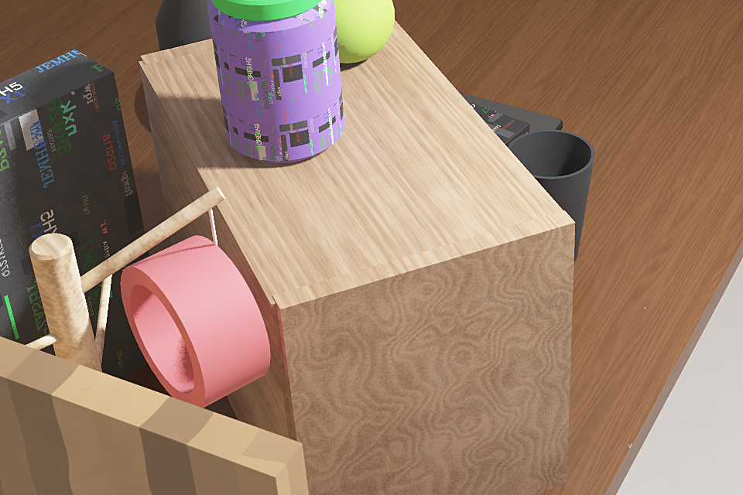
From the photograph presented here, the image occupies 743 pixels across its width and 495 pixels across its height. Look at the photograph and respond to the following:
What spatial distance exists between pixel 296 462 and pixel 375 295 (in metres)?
0.361

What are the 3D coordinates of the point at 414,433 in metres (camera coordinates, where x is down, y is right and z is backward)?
(0.130, 0.030, -1.004)

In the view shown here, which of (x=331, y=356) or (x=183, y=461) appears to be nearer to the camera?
(x=183, y=461)

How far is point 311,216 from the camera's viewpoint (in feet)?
3.187

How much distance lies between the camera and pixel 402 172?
1.007m

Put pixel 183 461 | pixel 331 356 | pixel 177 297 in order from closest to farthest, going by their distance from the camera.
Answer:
pixel 183 461, pixel 177 297, pixel 331 356

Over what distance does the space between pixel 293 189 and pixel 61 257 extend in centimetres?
20.2

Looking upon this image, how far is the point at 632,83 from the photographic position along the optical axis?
5.091ft

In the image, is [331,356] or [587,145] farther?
[587,145]

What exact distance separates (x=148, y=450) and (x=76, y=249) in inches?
22.30

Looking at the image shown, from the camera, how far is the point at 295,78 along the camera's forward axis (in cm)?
97.9

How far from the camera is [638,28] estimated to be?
164.5 centimetres

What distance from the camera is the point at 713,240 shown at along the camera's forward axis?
132.5cm

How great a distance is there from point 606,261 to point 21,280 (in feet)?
1.723

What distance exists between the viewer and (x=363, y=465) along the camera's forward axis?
1.003m

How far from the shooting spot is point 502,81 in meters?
1.570

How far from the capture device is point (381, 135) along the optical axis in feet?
3.431

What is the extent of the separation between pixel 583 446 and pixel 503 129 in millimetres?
361

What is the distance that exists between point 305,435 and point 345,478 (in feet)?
0.189

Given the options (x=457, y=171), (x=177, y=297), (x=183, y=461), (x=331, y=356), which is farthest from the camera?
(x=457, y=171)

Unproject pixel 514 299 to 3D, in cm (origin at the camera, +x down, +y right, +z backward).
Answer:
(3.5, 9.6, -96.7)

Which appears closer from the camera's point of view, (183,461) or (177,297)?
(183,461)

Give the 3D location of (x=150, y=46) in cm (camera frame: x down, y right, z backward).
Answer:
(-23.5, -25.7, -168.0)
